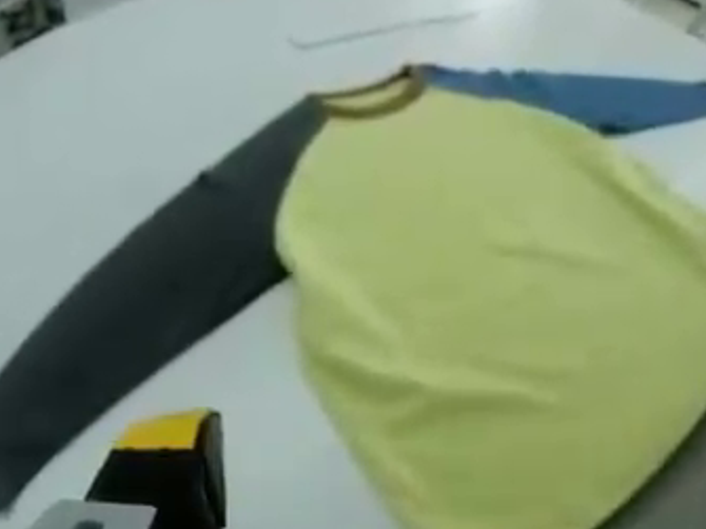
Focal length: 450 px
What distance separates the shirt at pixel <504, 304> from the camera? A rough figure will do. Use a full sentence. Relative to the camera, the shirt at pixel <504, 304> sits at a depth of 28 cm.
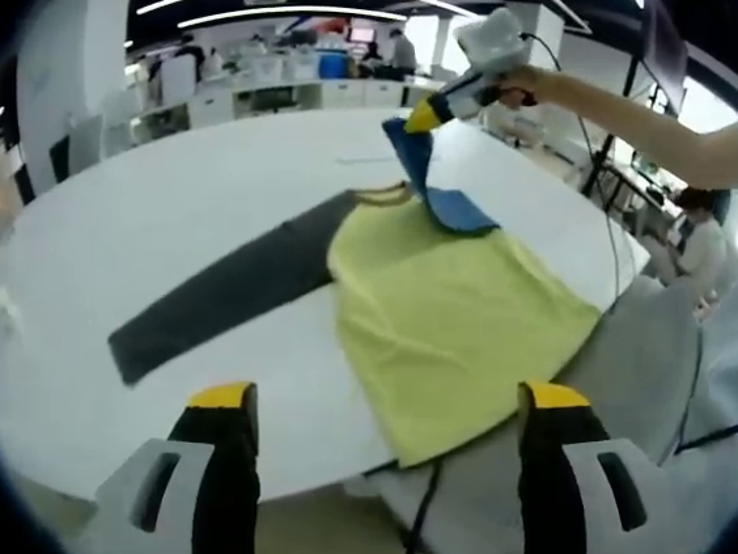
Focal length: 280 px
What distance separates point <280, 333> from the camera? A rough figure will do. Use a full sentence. Relative to the camera, point <280, 333> sits at a depth of 29 cm.
